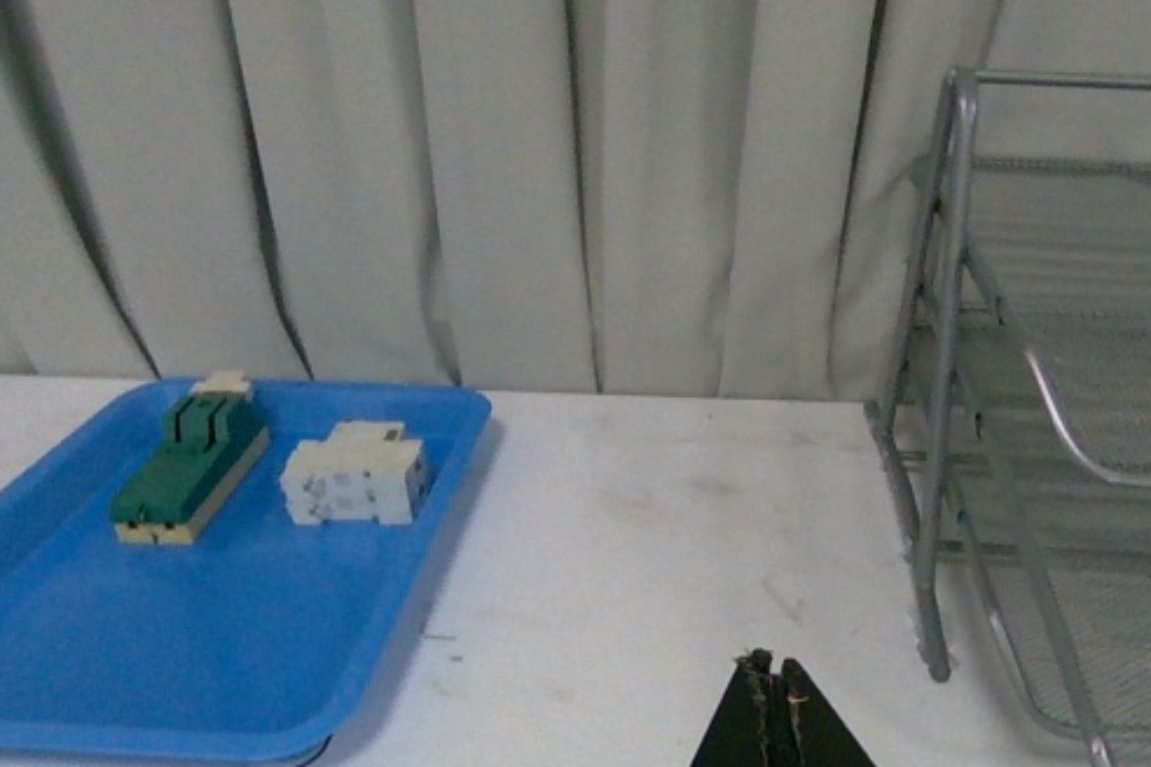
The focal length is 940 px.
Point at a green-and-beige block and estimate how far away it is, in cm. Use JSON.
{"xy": [188, 464], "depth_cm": 57.1}
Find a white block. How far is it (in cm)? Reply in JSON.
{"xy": [349, 478], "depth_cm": 55.4}
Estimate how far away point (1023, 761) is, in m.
0.422
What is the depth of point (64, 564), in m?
0.535
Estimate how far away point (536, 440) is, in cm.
66.0
